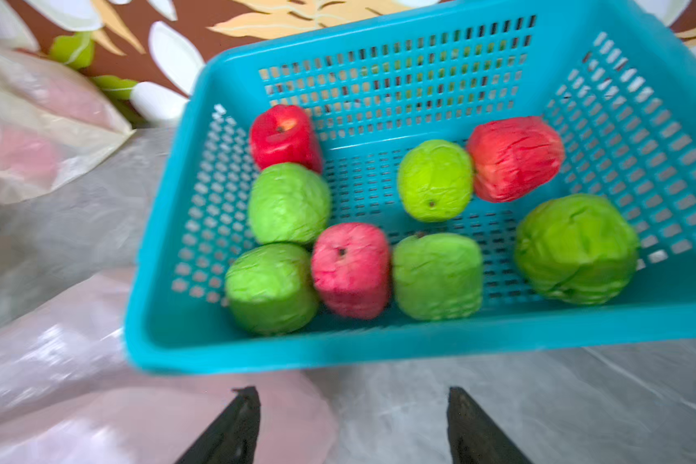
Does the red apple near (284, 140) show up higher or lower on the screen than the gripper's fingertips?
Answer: Higher.
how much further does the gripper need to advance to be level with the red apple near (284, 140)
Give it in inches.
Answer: 7.9 inches.
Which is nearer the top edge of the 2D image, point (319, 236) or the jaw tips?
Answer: Point (319, 236).
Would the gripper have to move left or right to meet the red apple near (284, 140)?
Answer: Left.
